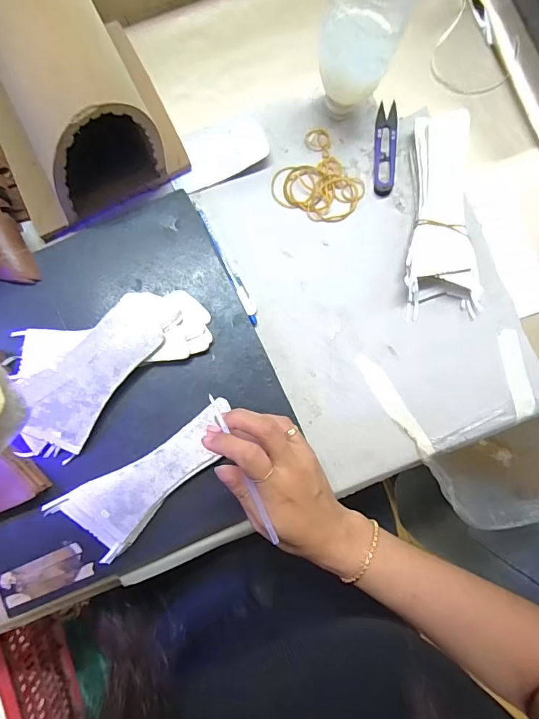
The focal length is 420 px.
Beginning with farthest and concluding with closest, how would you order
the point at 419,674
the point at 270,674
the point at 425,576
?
the point at 425,576
the point at 270,674
the point at 419,674

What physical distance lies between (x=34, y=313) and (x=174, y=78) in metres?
0.279

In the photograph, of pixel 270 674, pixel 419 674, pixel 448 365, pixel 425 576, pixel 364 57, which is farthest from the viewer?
pixel 448 365

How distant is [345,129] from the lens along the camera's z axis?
1.490ft

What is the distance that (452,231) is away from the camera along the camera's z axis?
422mm

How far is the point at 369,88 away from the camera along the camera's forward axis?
0.405 metres

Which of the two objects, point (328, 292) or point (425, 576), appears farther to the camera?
point (328, 292)

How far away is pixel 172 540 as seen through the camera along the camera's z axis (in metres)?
0.389

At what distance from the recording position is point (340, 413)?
0.416 meters

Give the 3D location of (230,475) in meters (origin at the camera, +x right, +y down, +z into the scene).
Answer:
(-0.030, 0.087, 0.309)

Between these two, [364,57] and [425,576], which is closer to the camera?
[425,576]

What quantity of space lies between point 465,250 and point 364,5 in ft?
0.708

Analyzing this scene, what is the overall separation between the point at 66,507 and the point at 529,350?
1.513ft

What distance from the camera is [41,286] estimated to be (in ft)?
1.283

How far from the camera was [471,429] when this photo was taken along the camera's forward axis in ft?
1.370

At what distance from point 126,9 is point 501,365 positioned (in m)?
0.519

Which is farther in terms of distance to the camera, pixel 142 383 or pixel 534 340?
pixel 534 340

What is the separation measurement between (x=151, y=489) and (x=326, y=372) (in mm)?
198

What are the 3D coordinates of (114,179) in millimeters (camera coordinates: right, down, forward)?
(-152, -173, 408)

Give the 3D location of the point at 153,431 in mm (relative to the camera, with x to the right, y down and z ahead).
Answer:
(-108, 67, 378)

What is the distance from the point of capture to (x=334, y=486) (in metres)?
0.405

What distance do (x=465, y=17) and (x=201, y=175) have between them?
0.325 metres

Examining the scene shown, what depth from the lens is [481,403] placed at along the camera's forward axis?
42.3 cm
